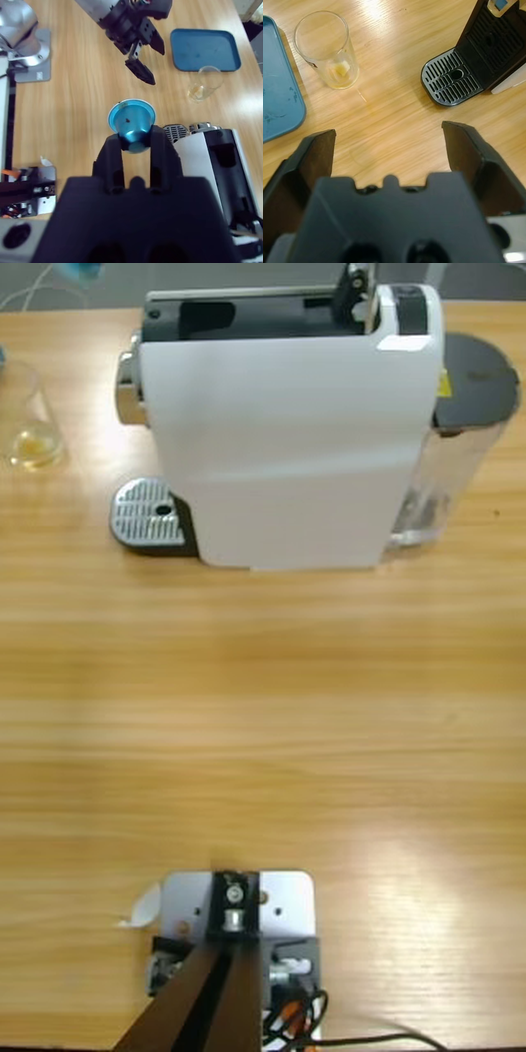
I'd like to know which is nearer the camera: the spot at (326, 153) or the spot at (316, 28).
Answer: spot at (326, 153)
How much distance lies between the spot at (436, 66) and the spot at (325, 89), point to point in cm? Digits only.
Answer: 18.8
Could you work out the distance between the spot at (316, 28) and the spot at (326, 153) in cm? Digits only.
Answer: 20.9
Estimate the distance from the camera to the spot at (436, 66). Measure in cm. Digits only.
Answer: 26.4
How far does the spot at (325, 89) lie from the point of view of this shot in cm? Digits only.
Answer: 27.9
